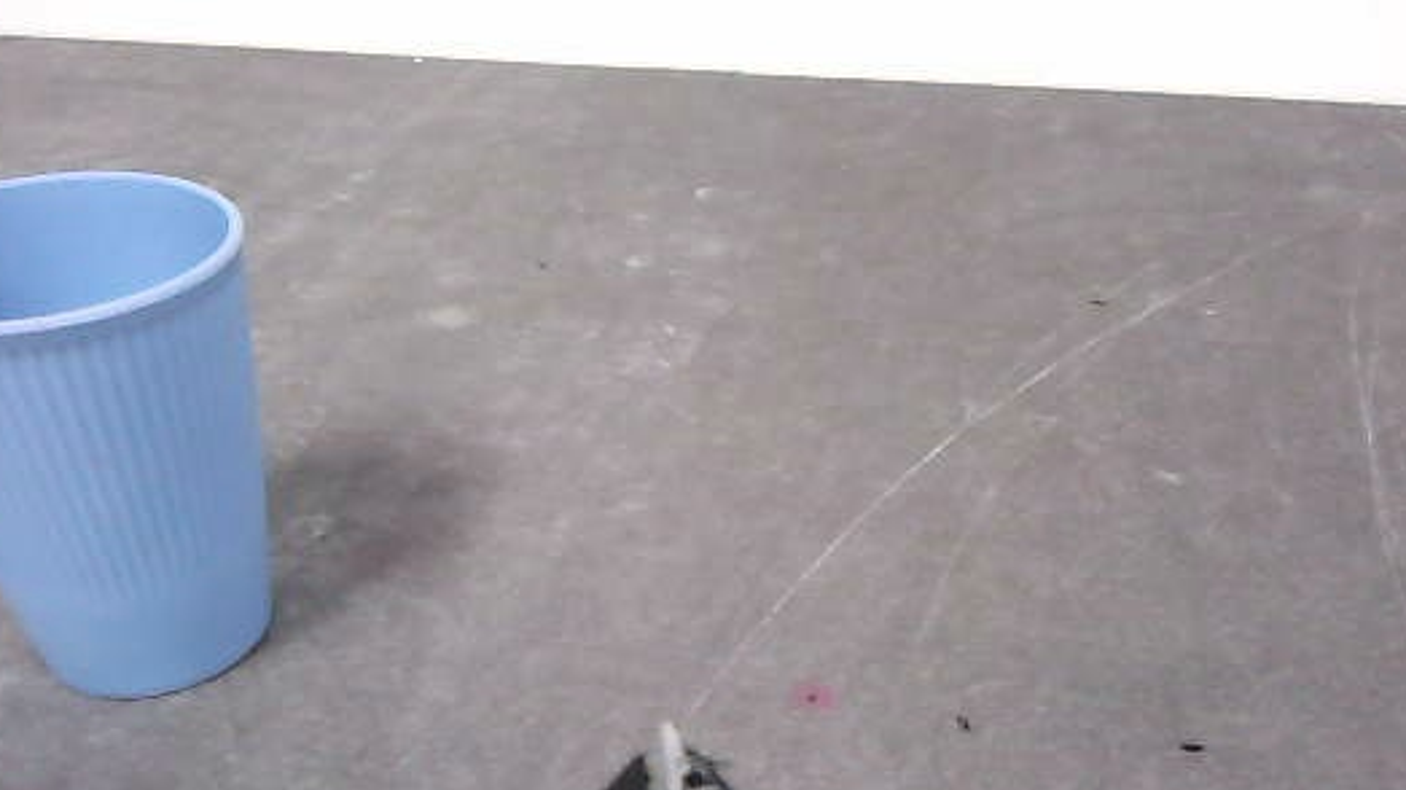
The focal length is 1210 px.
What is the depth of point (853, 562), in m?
0.343
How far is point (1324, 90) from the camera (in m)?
0.658
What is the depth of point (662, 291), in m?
0.482
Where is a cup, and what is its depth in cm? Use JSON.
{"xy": [47, 326], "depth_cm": 22.9}
